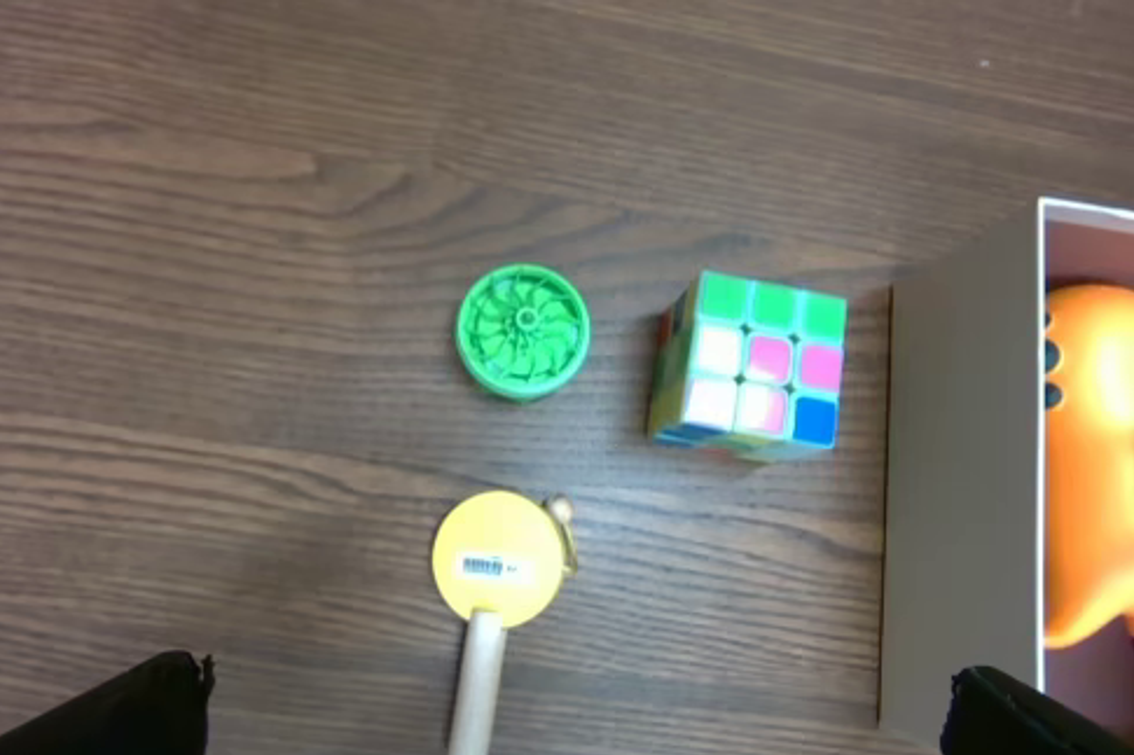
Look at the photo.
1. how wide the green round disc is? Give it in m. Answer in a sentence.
The width across the green round disc works out to 0.051 m.
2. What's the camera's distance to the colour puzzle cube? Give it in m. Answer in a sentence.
As far as I can tell, the colour puzzle cube is 0.264 m from the camera.
